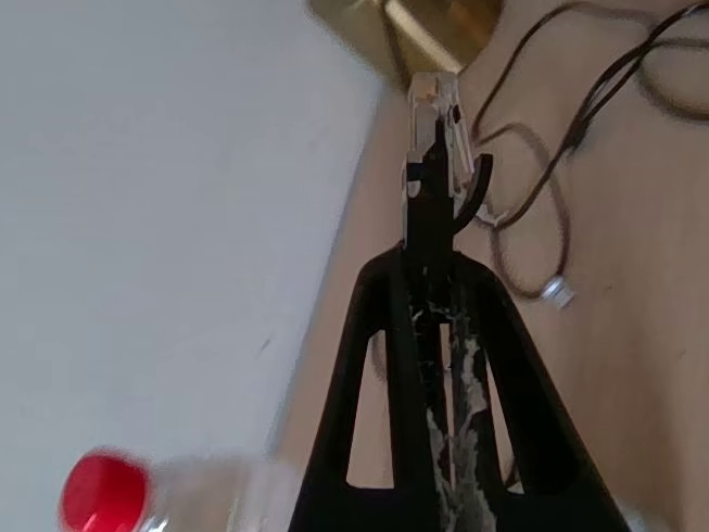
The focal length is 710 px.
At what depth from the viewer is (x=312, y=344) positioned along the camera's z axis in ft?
1.78

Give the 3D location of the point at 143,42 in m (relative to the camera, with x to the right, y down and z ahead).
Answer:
(-0.141, -0.149, 0.482)

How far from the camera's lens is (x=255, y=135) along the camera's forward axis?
0.54 m

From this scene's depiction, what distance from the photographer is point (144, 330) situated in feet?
1.53

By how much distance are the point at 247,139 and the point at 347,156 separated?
9.8 cm

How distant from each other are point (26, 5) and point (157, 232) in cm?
15.5

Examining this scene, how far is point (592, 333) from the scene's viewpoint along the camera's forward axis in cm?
38.5

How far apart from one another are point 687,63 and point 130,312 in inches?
14.57

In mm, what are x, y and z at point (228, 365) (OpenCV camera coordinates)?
(-91, 72, 505)

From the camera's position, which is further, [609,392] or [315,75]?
[315,75]

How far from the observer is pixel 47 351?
424mm

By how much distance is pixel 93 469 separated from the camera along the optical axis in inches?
10.08

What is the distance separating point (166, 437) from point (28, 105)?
0.23m

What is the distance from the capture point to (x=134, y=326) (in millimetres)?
461

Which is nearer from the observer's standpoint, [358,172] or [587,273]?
[587,273]

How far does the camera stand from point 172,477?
28.7 centimetres

